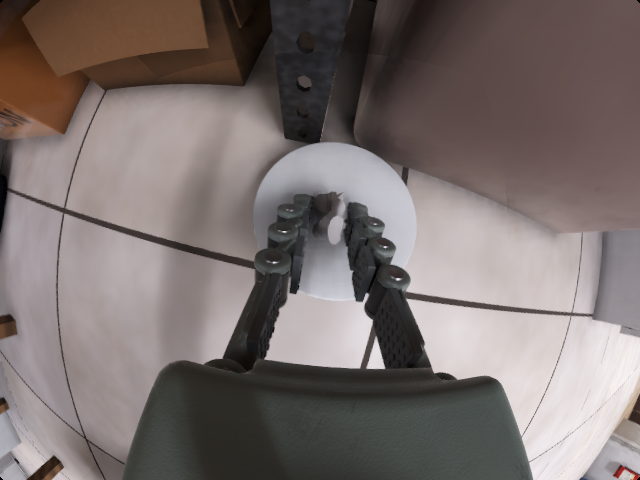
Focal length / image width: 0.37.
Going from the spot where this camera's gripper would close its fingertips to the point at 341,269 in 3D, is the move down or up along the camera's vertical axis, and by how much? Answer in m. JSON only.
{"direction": "down", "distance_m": 0.030}

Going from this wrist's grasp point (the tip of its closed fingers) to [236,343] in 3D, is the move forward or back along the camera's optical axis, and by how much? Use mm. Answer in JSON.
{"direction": "back", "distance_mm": 85}

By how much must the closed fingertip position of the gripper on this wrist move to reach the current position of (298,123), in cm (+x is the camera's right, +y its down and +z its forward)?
(-2.4, -9.2, 4.2)

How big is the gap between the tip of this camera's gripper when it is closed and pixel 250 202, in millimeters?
107

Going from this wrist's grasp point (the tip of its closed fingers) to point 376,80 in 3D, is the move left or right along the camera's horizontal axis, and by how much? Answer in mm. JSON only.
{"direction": "right", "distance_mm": 36}

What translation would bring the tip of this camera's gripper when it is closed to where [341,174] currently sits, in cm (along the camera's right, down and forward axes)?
(1.2, -4.4, 3.8)

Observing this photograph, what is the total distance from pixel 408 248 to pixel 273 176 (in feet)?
0.394

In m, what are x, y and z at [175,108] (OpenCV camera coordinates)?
(-0.171, -0.156, 0.218)

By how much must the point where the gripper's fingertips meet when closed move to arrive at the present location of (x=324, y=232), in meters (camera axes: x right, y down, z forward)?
(-0.003, 0.005, -0.034)

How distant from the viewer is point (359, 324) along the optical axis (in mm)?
229

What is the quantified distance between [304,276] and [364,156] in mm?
112

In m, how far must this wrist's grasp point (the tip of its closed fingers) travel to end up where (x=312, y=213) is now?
0.032

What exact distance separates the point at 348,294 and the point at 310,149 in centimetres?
12.0

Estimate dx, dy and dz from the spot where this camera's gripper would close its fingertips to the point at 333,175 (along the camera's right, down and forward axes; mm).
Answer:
(5, -43, 37)

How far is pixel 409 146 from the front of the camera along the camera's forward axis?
18.6cm

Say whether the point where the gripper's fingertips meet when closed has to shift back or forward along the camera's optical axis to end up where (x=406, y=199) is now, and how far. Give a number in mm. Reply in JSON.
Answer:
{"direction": "forward", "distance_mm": 40}

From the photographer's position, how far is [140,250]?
0.211 meters

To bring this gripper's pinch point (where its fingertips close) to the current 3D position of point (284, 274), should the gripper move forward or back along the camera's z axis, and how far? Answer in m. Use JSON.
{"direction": "back", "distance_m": 0.057}

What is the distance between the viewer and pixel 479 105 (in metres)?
0.105

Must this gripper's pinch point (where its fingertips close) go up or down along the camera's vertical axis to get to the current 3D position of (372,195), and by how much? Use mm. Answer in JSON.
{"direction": "up", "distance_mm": 27}
